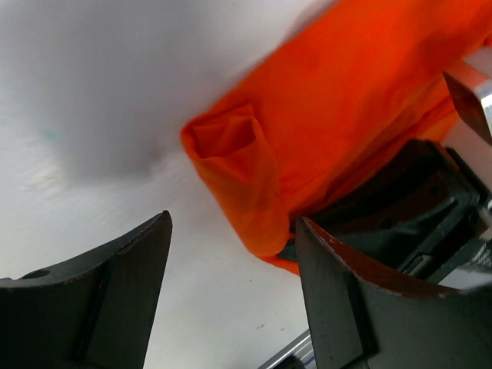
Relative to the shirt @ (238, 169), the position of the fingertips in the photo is lower.
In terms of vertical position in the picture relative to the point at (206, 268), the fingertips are further up.
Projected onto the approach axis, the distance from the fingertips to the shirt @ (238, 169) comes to 2.4 centimeters.
